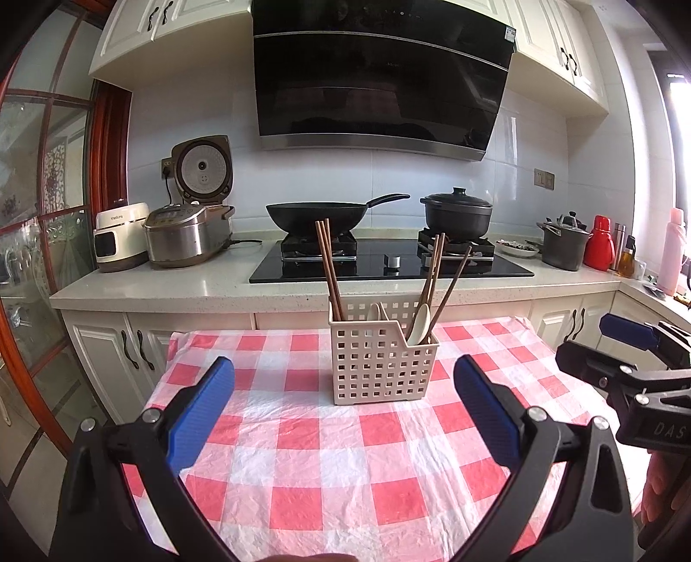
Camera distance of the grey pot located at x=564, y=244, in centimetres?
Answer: 71.3cm.
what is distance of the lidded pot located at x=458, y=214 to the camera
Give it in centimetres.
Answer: 73.1cm.
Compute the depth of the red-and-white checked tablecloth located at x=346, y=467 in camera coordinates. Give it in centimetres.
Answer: 26.9cm.
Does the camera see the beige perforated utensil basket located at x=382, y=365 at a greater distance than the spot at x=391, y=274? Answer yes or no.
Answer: No.
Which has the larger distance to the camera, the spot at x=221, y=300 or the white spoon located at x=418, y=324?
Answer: The spot at x=221, y=300.
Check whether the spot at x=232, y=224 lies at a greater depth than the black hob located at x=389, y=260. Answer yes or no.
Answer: Yes.
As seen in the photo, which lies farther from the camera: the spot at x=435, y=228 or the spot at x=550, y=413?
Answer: The spot at x=435, y=228.
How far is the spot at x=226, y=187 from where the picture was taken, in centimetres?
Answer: 91.1cm.
